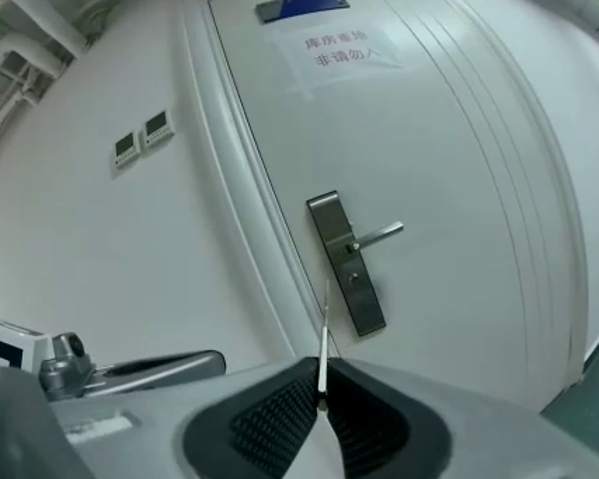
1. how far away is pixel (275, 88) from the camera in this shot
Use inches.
Somewhere near 17.9in.
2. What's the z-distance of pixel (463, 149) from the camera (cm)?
Somewhere near 42.4cm.
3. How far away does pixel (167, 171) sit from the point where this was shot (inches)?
Depth: 18.1in.
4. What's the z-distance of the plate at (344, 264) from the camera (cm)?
It's about 43.6cm away.
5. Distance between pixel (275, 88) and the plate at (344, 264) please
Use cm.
Straight line: 44.4cm.
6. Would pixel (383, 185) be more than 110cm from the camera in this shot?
nope
